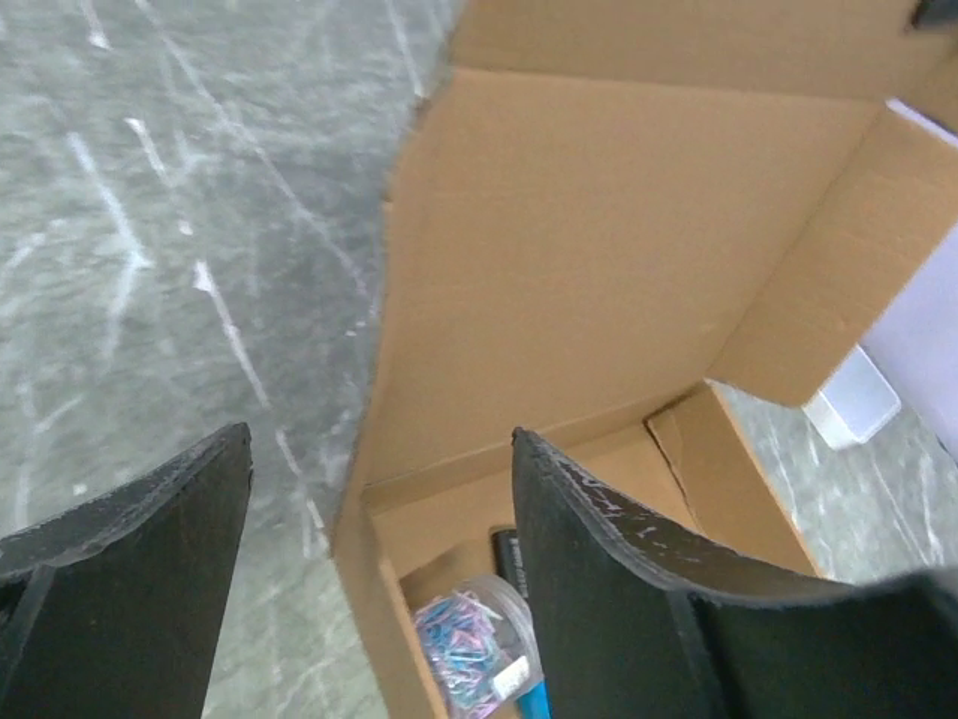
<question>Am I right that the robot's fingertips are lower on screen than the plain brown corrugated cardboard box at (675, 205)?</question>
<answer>yes</answer>
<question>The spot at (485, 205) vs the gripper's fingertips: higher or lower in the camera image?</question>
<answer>higher</answer>
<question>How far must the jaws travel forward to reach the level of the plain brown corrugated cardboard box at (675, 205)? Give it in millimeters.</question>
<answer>151 millimeters</answer>
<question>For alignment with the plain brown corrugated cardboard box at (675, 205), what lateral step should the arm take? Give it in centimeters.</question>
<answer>right 12.2 centimeters</answer>
